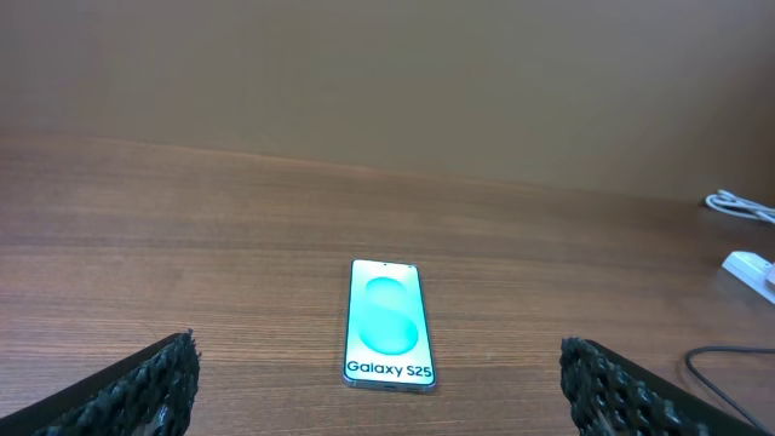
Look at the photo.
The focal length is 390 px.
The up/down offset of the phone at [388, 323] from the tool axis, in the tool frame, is 16 centimetres down.
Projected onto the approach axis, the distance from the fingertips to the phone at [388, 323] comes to 19 centimetres.
